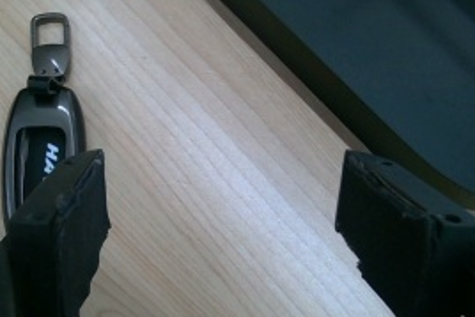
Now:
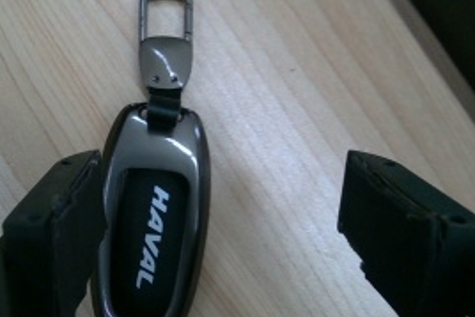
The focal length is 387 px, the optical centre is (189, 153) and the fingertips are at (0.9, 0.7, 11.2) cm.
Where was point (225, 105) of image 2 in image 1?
[99, 87]
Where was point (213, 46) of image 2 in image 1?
[86, 48]
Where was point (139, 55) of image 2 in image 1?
[32, 58]
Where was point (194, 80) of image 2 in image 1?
[74, 72]
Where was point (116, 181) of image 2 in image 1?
[15, 138]
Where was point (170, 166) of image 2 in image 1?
[51, 124]
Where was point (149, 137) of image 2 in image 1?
[36, 106]
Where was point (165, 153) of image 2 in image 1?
[48, 115]
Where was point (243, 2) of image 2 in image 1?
[105, 17]
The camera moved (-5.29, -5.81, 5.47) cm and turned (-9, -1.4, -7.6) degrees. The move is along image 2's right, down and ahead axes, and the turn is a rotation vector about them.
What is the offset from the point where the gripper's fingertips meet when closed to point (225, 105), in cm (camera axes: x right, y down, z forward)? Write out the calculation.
Match in image 1: (99, 87)
Lens distortion: small
With the camera's turn undone = (99, 87) rotated by (9, 1.4, 7.6) degrees = (119, 12)
Disparity in x = 119 - 225 = -106 px
Pixels from centre = 119 - 189 = -70 px
Depth = (focal length · move right - pixels from centre · move ahead) / disparity = (387 · (-5.29) - (-70) · 5.47) / (-106) = (-2047.23 - (-382.9)) / (-106) = -1664.33 / (-106) = 15.7 cm
Right of the camera = (x - centre x) · depth / focal length = (225 - 189) · 15.7 / 387 = 1.5 cm
Down from the camera = (y - centre y) · depth / focal length = (105 - 153) · 15.7 / 387 = -1.9 cm
Offset = (right, down, depth) - fingertips = (1.5, -1.9, 15.7) - (0.9, 0.7, 11.2) = (0.6, -2.6, 4.5) cm
Would the fingertips close on that exact spot? no
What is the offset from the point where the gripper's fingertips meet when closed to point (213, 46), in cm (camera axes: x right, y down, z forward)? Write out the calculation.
Match in image 1: (86, 48)
Lens distortion: small
With the camera's turn undone = (86, 48) rotated by (9, 1.4, 7.6) degrees = (110, -33)
Disparity in x = 110 - 213 = -103 px
Pixels from centre = 110 - 189 = -79 px
Depth = (focal length · move right - pixels from centre · move ahead) / disparity = (387 · (-5.29) - (-79) · 5.47) / (-103) = (-2047.23 - (-432.13)) / (-103) = -1615.1 / (-103) = 15.7 cm
Right of the camera = (x - centre x) · depth / focal length = (213 - 189) · 15.7 / 387 = 1.0 cm
Down from the camera = (y - centre y) · depth / focal length = (46 - 153) · 15.7 / 387 = -4.3 cm
Offset = (right, down, depth) - fingertips = (1.0, -4.3, 15.7) - (0.9, 0.7, 11.2) = (0.1, -5.0, 4.5) cm
Would the fingertips close on that exact spot? no
